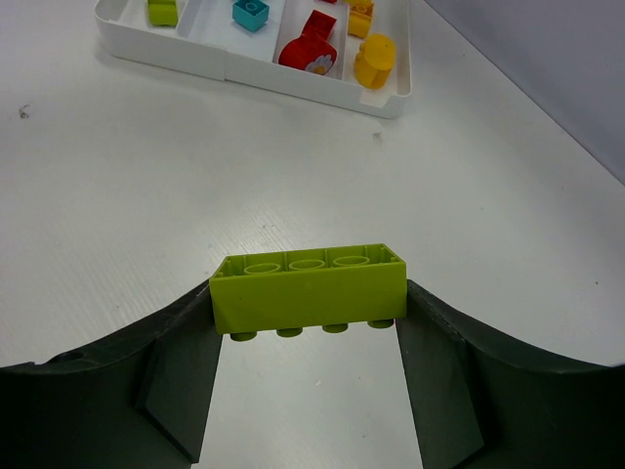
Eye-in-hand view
From one end to the other, the green brick seen at (287, 290) is roughly 2.5 inches.
Relative to the camera, the shallow white plastic tray seen at (209, 46) sits at a depth of 15.3 inches.
The green brick seen at (287, 290) lies at roughly 4.9 inches from the camera.
